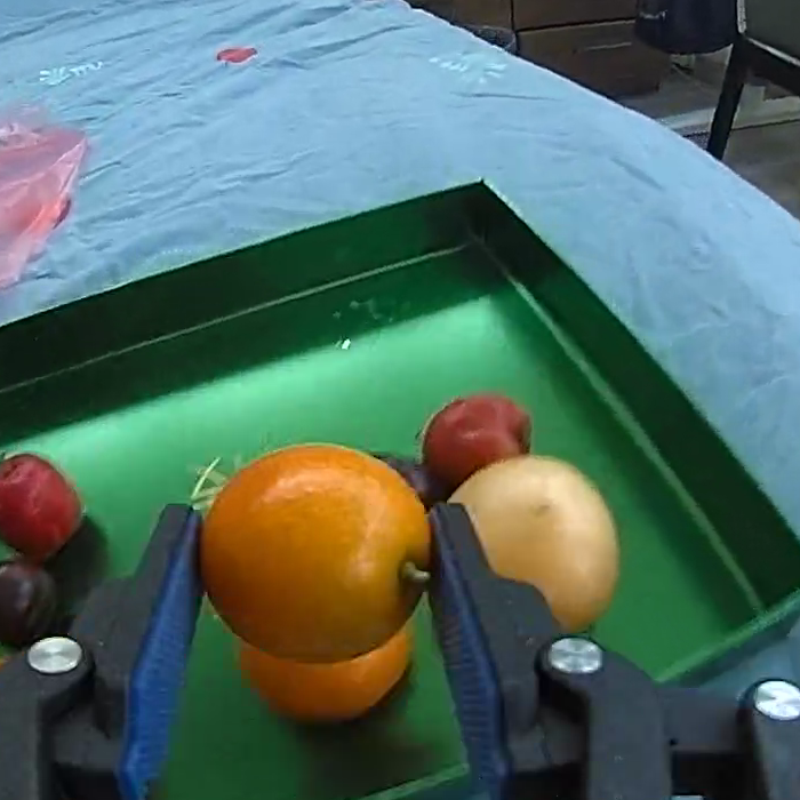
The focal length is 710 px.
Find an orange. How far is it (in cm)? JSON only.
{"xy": [310, 540], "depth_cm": 10.2}
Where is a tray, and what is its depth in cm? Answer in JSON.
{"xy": [348, 328], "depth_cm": 28.8}
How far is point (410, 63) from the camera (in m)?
0.552
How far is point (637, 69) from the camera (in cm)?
158.5
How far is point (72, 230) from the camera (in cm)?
39.4
